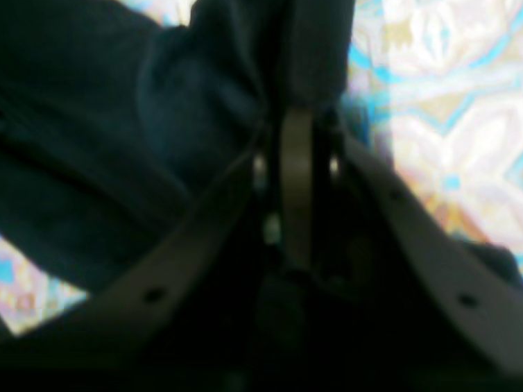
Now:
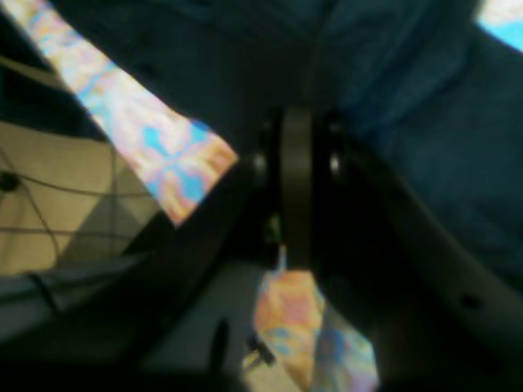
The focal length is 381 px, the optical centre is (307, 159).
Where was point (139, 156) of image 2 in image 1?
out of view
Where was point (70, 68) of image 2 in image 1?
out of view
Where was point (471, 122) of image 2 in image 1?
hidden
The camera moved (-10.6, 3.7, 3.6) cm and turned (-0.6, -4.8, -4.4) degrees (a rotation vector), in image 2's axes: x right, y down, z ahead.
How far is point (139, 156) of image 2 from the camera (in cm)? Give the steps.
In image 1: out of view, so can't triangulate
Estimated depth ≈ 22.3 cm
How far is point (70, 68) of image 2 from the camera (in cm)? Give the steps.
In image 1: out of view, so can't triangulate
Estimated depth ≈ 25.4 cm
